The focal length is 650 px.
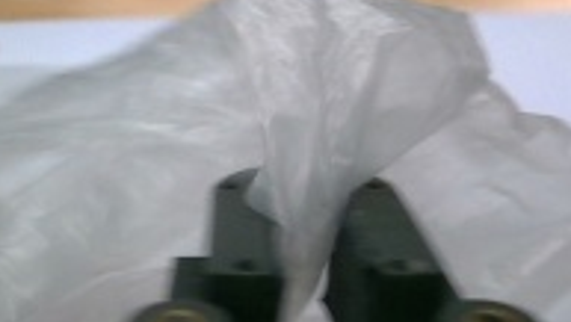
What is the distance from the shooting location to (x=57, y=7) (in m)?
0.51

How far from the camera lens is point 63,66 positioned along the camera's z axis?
1.325 feet

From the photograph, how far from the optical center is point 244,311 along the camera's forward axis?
78 mm

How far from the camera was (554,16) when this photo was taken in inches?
13.54

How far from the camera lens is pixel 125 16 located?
47.8 centimetres
